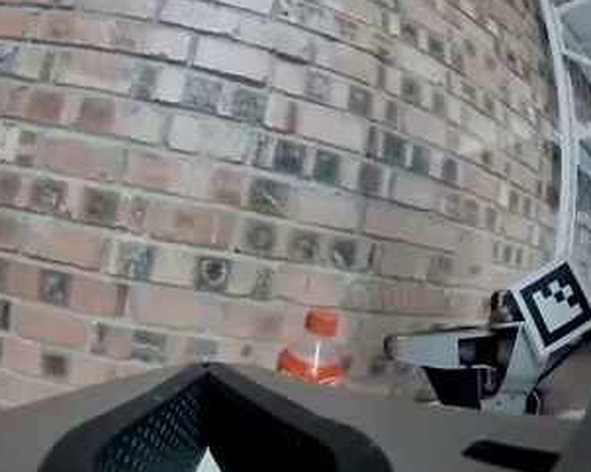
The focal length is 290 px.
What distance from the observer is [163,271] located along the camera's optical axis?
0.369 metres

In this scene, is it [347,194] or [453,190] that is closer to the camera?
[347,194]

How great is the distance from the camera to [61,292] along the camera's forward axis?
31.4 centimetres

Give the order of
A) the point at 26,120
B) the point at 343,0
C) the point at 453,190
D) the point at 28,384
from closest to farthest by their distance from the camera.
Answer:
the point at 26,120 < the point at 28,384 < the point at 343,0 < the point at 453,190

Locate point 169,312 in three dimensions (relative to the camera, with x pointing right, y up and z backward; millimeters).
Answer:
(-168, -109, -378)

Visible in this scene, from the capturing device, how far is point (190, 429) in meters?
0.088

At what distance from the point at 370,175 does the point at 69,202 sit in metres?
0.455

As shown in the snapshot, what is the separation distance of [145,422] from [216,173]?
356 millimetres

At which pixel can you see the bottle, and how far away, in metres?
[314, 349], 0.297 metres

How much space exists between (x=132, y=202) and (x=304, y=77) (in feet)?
1.045

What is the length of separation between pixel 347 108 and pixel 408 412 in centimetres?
46.0

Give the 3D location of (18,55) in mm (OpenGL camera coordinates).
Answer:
(-371, 256, -249)

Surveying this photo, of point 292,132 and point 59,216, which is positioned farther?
point 292,132

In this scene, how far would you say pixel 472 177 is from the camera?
595 millimetres

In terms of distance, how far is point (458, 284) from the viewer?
0.602 meters

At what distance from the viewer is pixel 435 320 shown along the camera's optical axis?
1.910ft

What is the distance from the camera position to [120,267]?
345 mm

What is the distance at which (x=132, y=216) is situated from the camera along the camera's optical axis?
34.5cm
